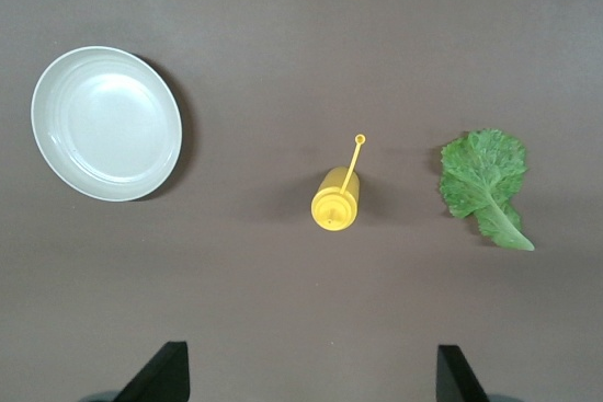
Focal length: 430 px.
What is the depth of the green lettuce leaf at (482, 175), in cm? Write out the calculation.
True size: about 13.8 cm
Edges: (479, 131), (488, 236)
Size in pixels = sqrt((488 - 479)^2 + (236 - 131)^2) = 105 px
Distance = focal length * true size / size in pixels = 430 * 13.8 / 105 = 56.5 cm
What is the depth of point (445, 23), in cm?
52.1
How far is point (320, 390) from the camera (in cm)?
65.4
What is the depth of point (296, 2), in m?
0.52
